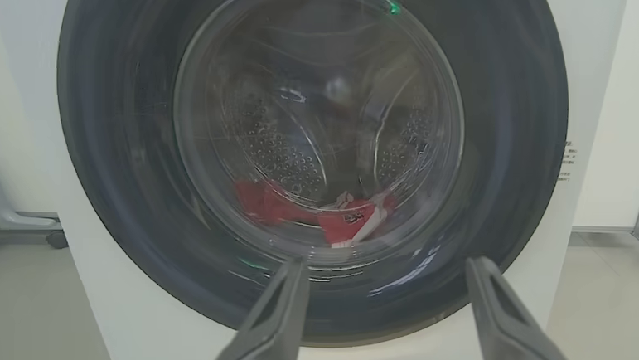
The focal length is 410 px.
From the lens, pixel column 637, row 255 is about 102 centimetres away.
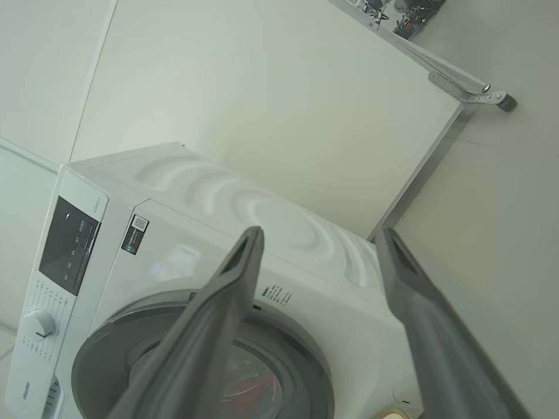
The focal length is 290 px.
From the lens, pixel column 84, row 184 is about 42 centimetres away.
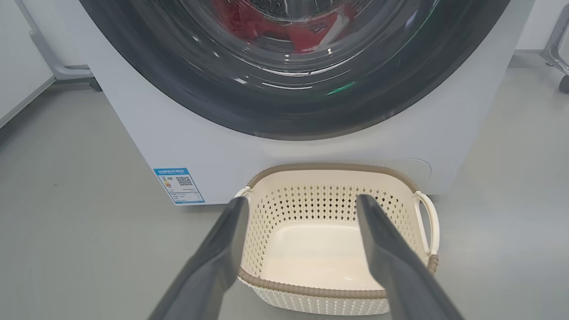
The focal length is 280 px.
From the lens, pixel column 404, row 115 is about 42 centimetres away.
